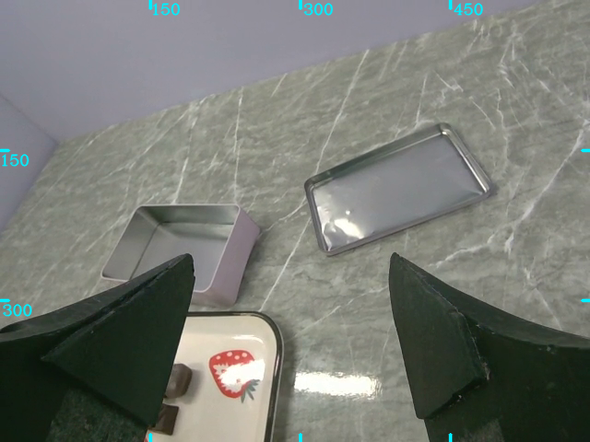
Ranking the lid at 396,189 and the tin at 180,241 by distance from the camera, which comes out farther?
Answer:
The tin.
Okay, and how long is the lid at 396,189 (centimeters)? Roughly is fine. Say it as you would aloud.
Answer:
Twenty centimetres.
